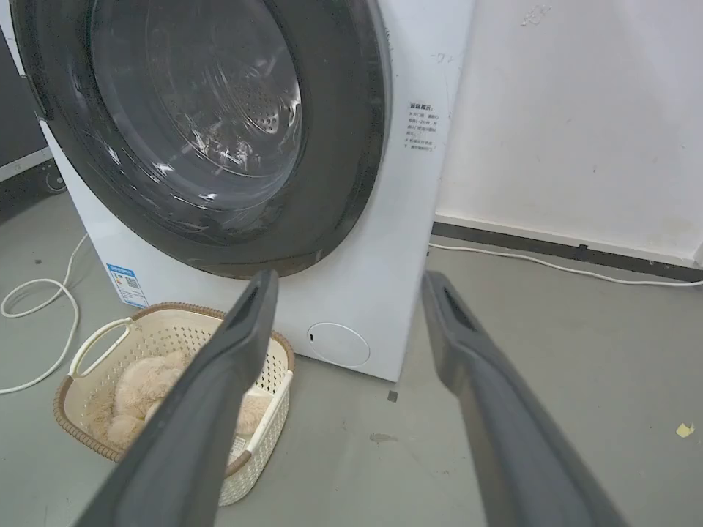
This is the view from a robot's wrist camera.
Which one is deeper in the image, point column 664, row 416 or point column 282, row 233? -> point column 664, row 416
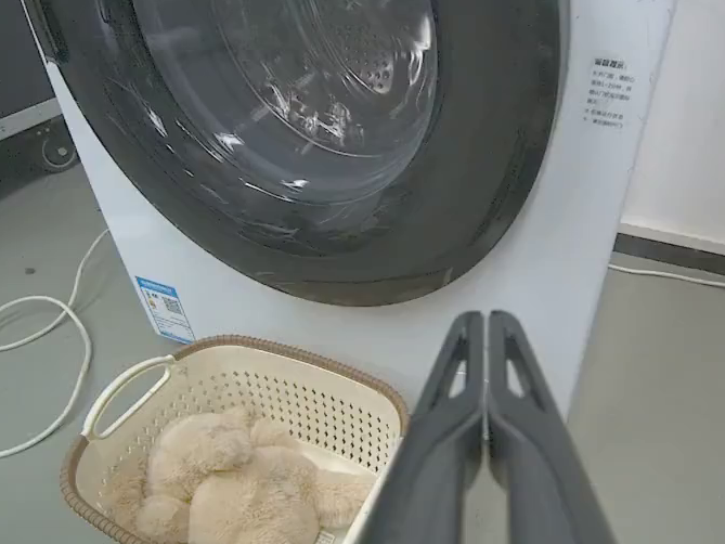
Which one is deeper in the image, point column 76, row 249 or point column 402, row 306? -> point column 76, row 249
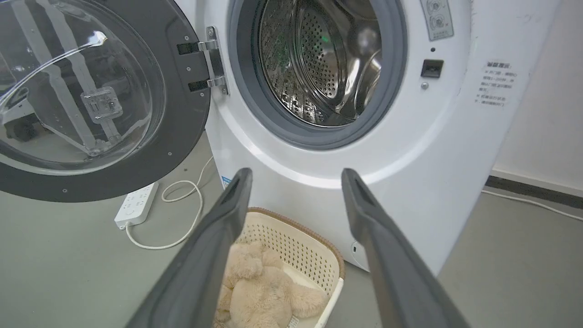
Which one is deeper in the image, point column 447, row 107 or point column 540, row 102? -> point column 540, row 102
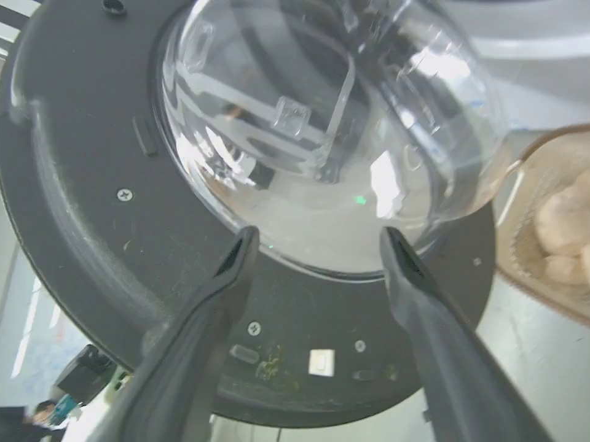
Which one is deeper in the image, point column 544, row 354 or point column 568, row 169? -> point column 544, row 354
